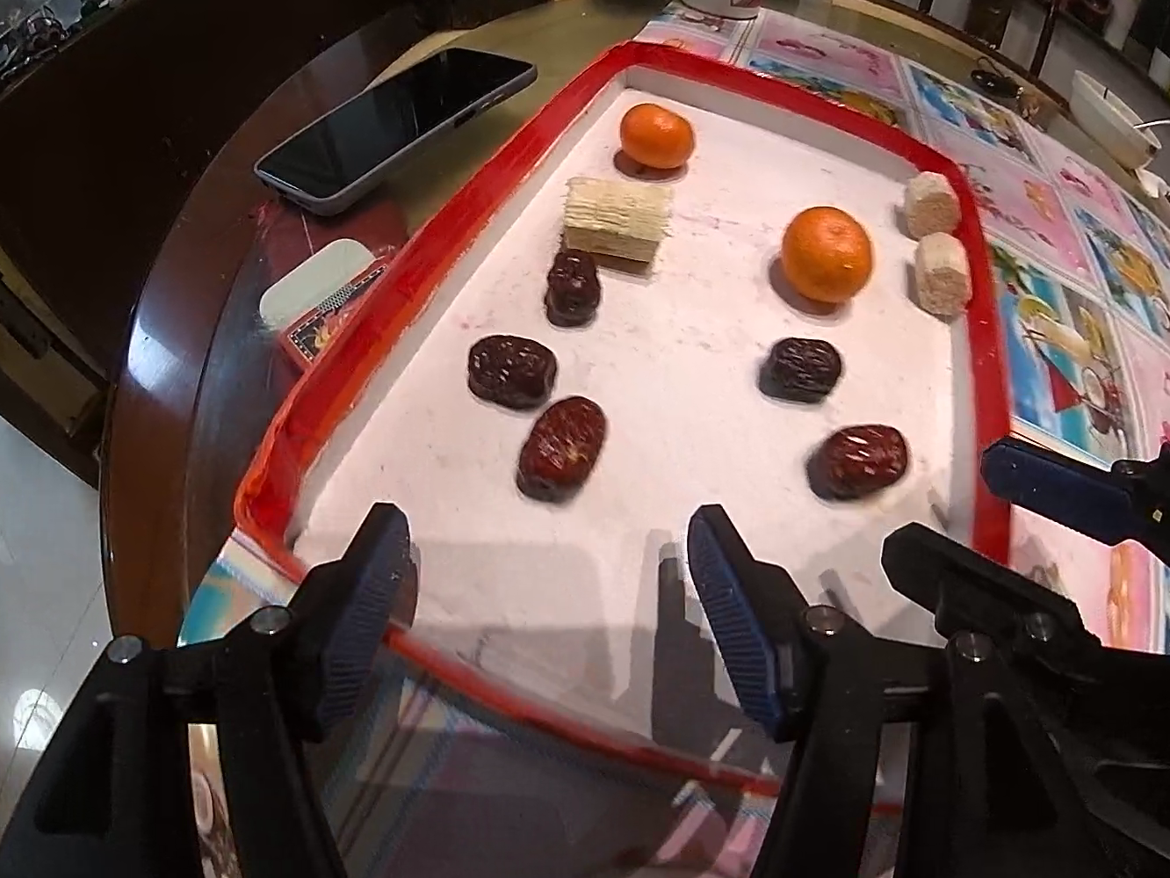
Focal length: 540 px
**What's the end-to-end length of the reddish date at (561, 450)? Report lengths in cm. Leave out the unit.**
3.2

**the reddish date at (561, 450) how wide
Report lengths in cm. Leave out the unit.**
1.9

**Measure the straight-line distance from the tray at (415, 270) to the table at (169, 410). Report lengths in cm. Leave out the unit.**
15.0

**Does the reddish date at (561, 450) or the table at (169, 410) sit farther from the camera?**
table

